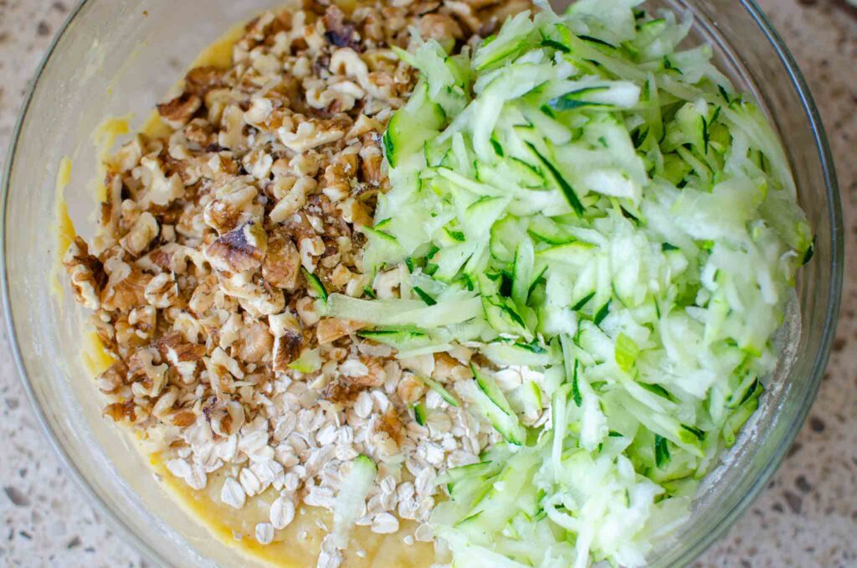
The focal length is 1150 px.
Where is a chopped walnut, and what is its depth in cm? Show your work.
Position in the image: (84, 274)
Opposite edges: (74, 239), (95, 309)
Apparent size = √((95 − 74)² + (309 − 239)²) = 73 px
Actual size ≈ 1.9 cm
Distance from the camera = focal length × actual size / apparent size = 1150 × 1.9 / 73 = 29.9 cm
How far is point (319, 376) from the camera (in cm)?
28.9
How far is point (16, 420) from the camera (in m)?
0.330
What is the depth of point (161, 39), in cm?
32.5
